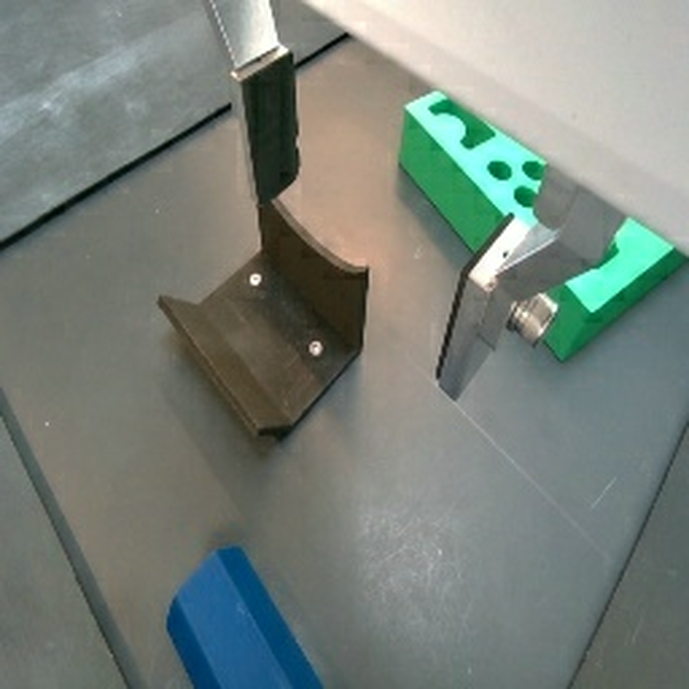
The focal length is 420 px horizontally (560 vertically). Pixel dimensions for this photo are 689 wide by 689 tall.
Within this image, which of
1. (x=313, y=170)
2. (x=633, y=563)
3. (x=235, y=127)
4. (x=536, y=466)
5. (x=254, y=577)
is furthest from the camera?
(x=235, y=127)

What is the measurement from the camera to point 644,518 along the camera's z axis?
0.944 feet

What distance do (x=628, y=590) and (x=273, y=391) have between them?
251 mm

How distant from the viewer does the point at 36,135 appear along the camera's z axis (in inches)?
15.55

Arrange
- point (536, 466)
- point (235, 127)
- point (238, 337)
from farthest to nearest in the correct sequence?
point (235, 127) > point (238, 337) > point (536, 466)

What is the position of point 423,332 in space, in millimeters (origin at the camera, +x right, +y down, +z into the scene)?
(73, -8, 355)

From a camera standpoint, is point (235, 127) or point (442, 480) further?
point (235, 127)

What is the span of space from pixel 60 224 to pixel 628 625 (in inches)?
20.09

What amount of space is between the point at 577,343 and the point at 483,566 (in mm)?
159

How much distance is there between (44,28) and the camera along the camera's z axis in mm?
400

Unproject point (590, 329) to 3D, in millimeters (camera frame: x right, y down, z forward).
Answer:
(203, -9, 333)

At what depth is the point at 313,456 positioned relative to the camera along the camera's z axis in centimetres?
30.3

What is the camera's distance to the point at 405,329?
355 mm

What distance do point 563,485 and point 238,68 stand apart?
289mm

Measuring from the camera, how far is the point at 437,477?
0.30 meters

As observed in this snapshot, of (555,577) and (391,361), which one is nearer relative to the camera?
(555,577)

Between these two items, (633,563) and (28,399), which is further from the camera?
(28,399)

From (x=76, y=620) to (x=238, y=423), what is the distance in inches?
5.12

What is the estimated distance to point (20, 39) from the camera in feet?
1.28

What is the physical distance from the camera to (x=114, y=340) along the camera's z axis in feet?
1.13

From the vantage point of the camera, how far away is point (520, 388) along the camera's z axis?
1.088ft

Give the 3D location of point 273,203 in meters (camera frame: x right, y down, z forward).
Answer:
(-0.051, -0.084, 0.334)

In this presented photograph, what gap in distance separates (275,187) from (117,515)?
0.721 ft
